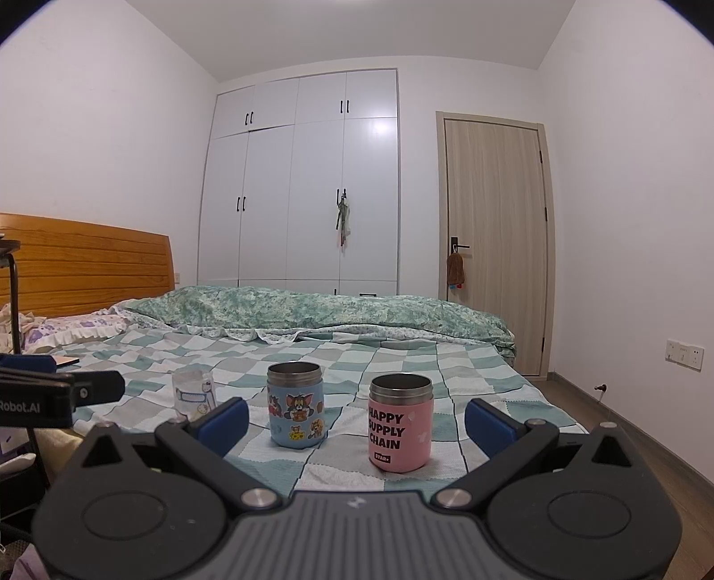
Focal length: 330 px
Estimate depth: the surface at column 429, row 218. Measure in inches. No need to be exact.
Approximately 91 inches.
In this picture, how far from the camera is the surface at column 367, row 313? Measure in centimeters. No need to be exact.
Approximately 125 centimeters.
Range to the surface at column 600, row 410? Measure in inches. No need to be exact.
Approximately 60 inches.
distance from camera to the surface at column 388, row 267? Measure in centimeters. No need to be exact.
Approximately 240 centimeters.
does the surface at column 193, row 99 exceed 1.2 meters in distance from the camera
Yes.
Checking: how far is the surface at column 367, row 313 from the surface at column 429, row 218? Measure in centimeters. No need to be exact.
Approximately 137 centimeters.
